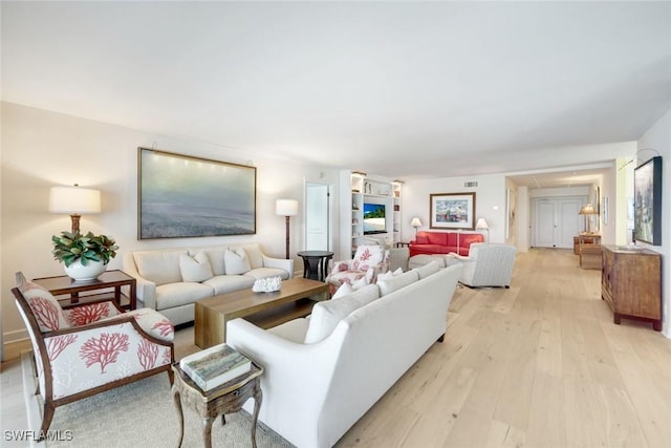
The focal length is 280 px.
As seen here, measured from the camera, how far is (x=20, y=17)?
1.53m

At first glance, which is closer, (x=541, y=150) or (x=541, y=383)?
(x=541, y=383)

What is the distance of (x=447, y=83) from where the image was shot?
2.23 meters

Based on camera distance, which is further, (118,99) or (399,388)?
(118,99)

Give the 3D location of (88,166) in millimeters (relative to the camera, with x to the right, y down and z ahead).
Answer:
(-2794, -653, 3115)

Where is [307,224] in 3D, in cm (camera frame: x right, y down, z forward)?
(-64, 0, 634)

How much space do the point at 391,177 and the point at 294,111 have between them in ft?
17.3

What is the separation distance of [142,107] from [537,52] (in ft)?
11.1

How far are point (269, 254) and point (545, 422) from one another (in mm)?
4239

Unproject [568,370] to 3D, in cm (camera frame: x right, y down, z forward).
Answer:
(191, 120, 226)

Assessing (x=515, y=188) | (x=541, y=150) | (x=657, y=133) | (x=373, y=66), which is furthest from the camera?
(x=515, y=188)

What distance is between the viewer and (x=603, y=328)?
310 centimetres

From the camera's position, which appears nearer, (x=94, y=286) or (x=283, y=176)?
(x=94, y=286)

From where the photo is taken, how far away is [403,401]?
189 cm

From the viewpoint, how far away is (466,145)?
4.18 metres

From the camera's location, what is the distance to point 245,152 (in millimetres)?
4586

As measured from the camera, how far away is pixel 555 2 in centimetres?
140

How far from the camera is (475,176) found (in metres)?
7.35

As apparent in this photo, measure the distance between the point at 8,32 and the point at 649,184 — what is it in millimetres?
5925

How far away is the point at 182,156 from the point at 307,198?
290 cm

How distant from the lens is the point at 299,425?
139 centimetres

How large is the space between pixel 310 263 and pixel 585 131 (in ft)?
14.2

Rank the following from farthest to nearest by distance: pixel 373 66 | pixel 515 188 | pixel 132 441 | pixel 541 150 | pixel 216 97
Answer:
pixel 515 188 > pixel 541 150 > pixel 216 97 > pixel 373 66 > pixel 132 441
